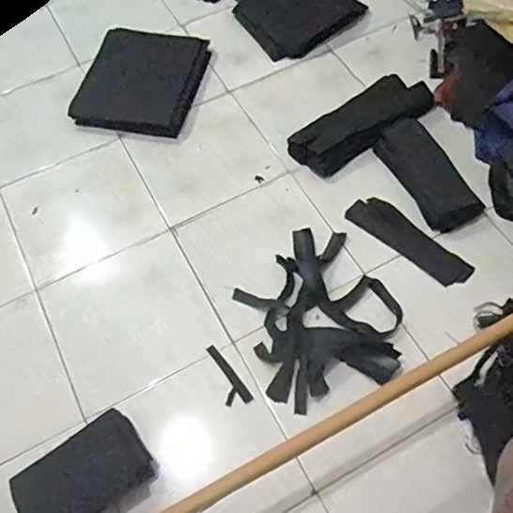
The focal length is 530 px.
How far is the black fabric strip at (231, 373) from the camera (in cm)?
131.8
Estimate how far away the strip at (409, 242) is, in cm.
149.1
